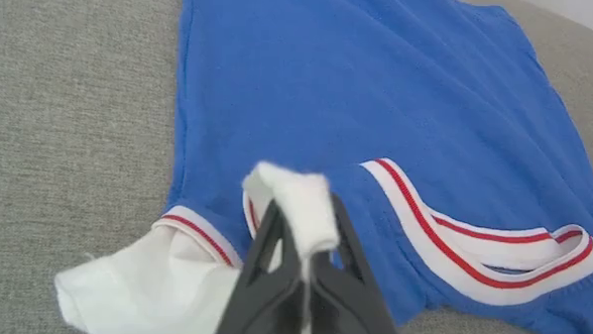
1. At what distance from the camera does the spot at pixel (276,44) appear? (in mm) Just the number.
313
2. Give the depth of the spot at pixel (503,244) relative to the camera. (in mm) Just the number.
285
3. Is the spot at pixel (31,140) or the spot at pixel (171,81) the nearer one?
spot at pixel (31,140)
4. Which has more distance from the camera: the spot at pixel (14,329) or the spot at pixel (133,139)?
spot at pixel (133,139)
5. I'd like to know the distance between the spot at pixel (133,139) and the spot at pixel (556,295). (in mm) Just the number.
258
